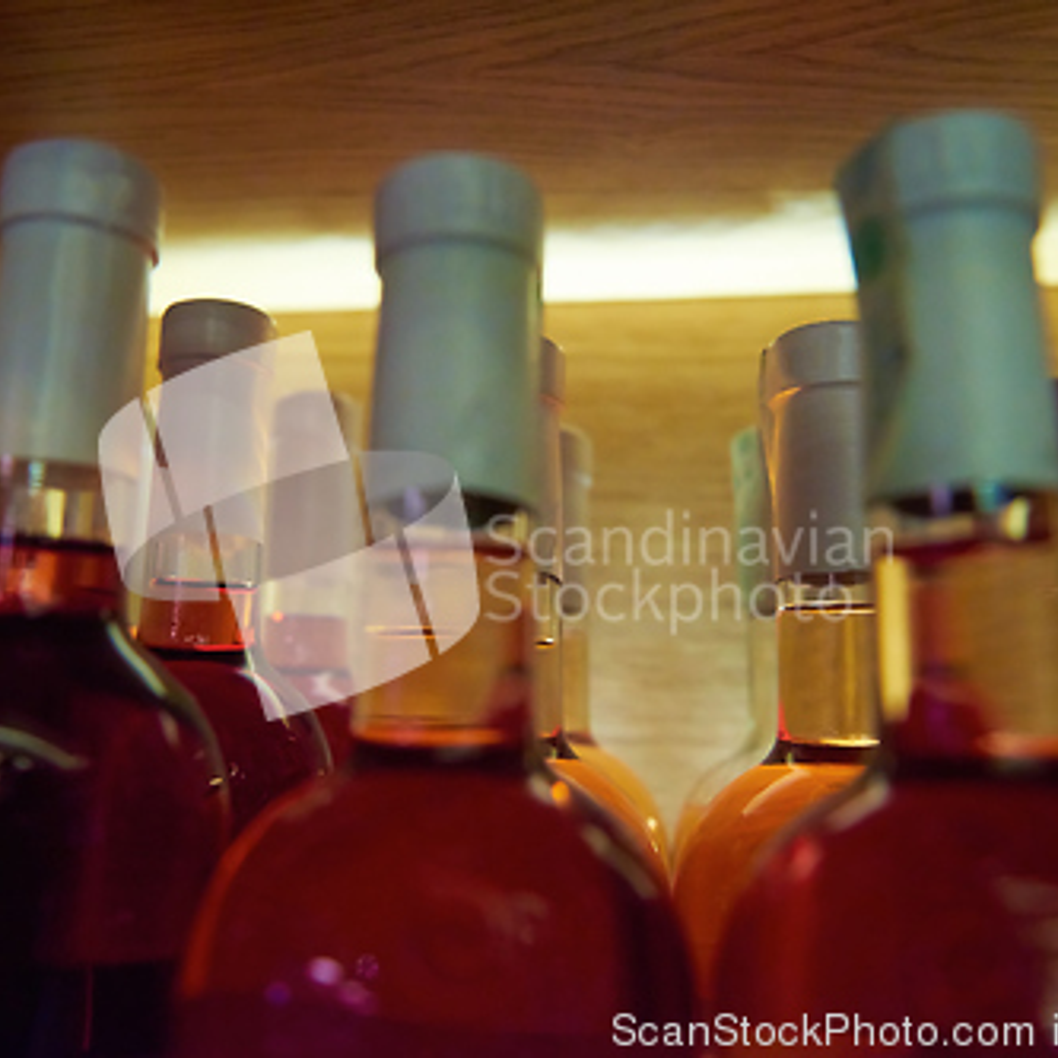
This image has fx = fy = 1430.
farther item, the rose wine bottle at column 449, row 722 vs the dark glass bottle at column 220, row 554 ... The dark glass bottle.
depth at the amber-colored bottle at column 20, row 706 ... 25.4 centimeters.
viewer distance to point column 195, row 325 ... 33.8 centimeters.
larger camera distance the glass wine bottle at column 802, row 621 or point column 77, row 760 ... The glass wine bottle at column 802, row 621.
